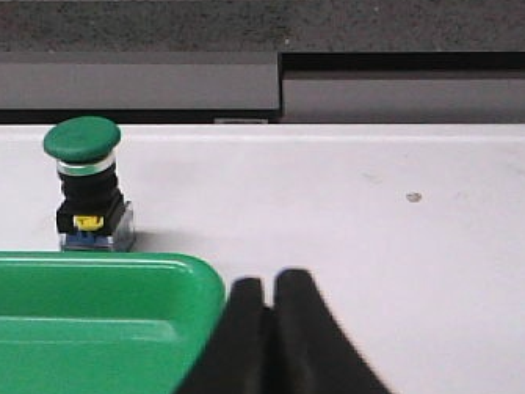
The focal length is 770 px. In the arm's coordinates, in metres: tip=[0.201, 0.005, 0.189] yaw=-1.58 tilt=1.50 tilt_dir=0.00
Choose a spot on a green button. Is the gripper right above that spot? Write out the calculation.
Green button: at (86, 138)
Spot straight below the gripper: below the picture
Offset right in the picture ~ -0.102 m
Offset up in the picture ~ 0.255 m
Picture right, in the arm's axes = (cos(yaw), sin(yaw)) = (cos(-1.58), sin(-1.58)) = (-0.009, -1.000)
Picture up, in the arm's axes = (-sin(yaw), cos(yaw)) = (1.000, -0.009)
Move = offset right * picture right + offset up * picture up = -0.102 * (-0.009, -1.000) + 0.255 * (1.000, -0.009) = (0.256, 0.100) m
Target = tip + move = (0.201, 0.005) + (0.256, 0.100) = (0.457, 0.105) m
Distance to move = sqrt(0.256**2 + 0.100**2) = 0.275 m
Lined up (within 0.02 m)? 0.275 >= 0.02, so no
